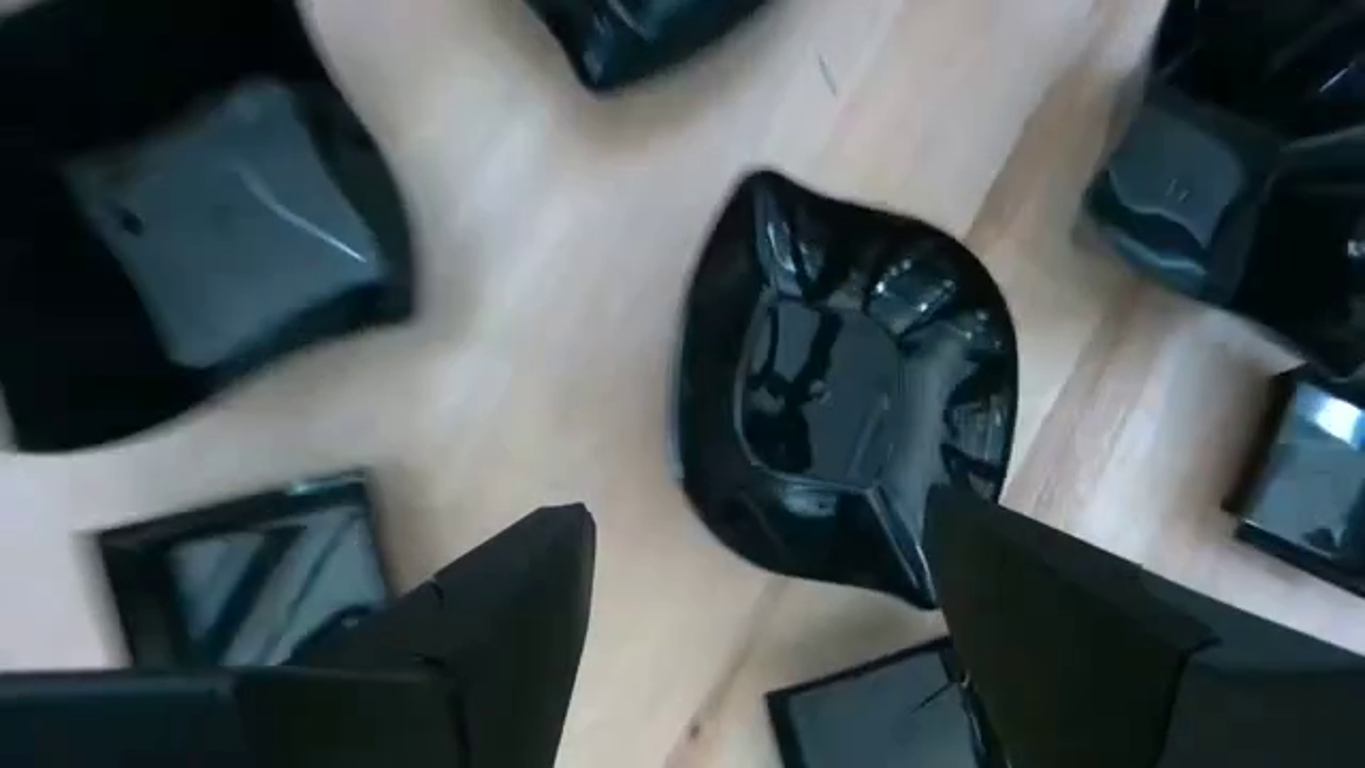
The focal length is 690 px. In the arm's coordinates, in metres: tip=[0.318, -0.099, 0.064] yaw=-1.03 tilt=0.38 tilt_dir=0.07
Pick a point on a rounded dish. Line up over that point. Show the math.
Rounded dish: pixel (843, 406)
Going straight down, the gripper lands at: (699, 475)
Offset right in the picture ≈ 0.031 m
Offset up in the picture ≈ 0.015 m
Picture right, in the arm's axes = (cos(yaw), sin(yaw)) = (cos(-1.03), sin(-1.03)) = (0.515, -0.857)
Picture up, in the arm's axes = (-sin(yaw), cos(yaw)) = (0.857, 0.515)
Move = offset right * picture right + offset up * picture up = 0.031 * (0.515, -0.857) + 0.015 * (0.857, 0.515) = (0.029, -0.019) m
Goal = tip + move = (0.318, -0.099) + (0.029, -0.019) = (0.347, -0.118) m
Length of the move = sqrt(0.029^2 + (-0.019)^2) = 0.035 m
Lined up to begin with (within 0.02 m)? 0.035 >= 0.02, so no
